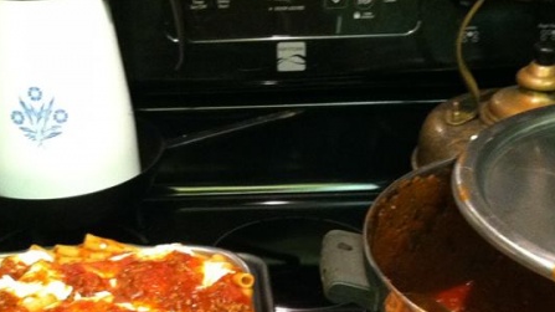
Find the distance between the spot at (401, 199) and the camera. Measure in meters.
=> about 0.858 metres
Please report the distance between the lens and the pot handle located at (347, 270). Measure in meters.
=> about 0.789 metres
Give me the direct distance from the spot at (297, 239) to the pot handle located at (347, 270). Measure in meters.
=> about 0.254 metres
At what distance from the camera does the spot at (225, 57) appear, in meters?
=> about 0.990 metres
